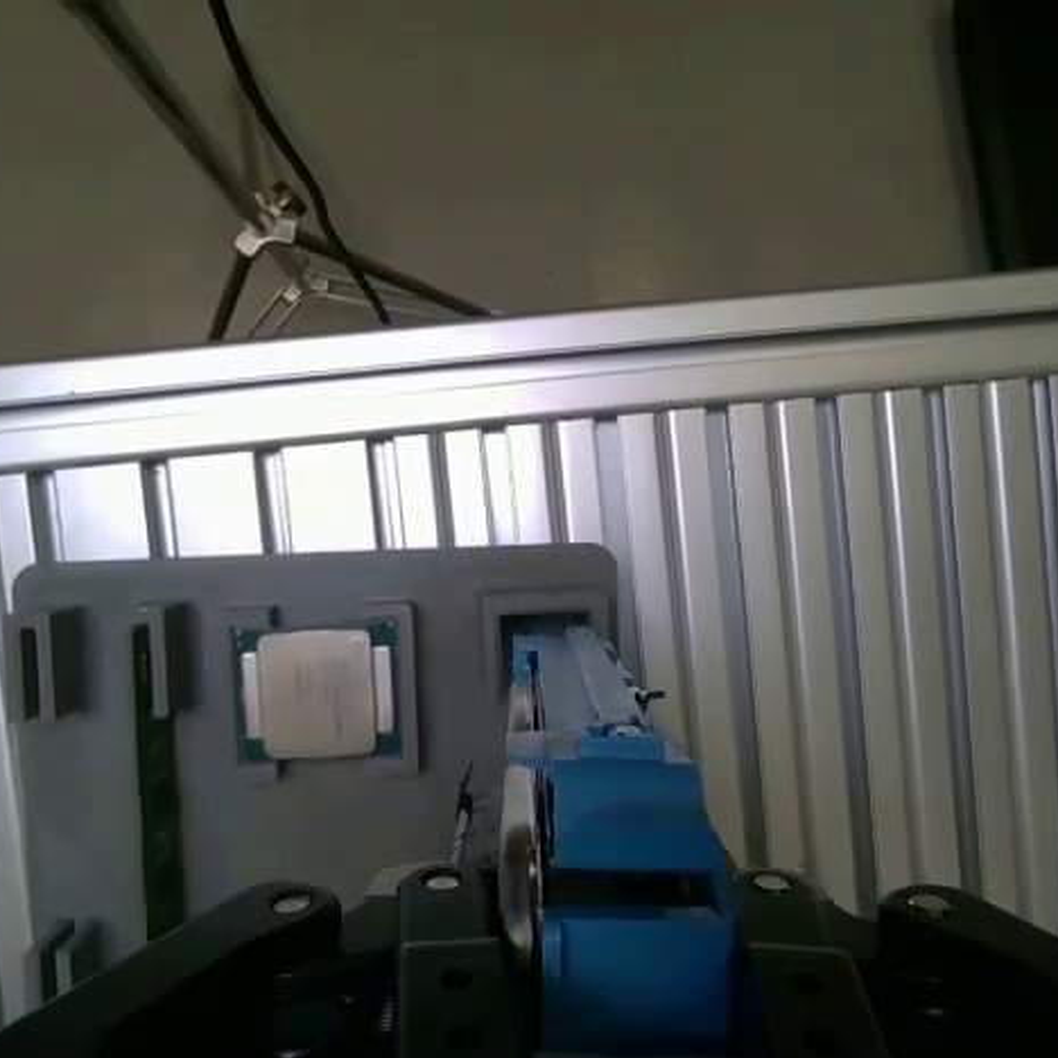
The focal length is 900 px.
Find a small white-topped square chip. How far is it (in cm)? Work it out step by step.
Pixel: (315, 672)
Endpoints: (312, 630), (319, 755)
Apparent span = sqrt((319 - 312)^2 + (755 - 630)^2) = 125 px
Physical span: about 4.1 cm
Depth = focal length * physical span / apparent span = 900 * 4.1 / 125 = 29.5 cm
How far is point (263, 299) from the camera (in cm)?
101.3
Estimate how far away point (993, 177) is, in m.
1.065
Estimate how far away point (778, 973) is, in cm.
9.3
